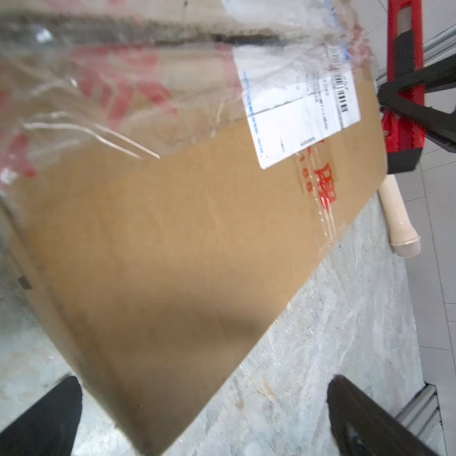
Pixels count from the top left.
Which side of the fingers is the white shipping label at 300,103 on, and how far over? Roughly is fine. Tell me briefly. 52 mm to the right, more or less.
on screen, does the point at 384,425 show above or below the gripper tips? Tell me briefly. The point at 384,425 appears below the gripper tips in the 2D image.
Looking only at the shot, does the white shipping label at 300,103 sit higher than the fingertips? Yes.
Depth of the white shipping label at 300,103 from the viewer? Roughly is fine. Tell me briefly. It's 131 mm away.
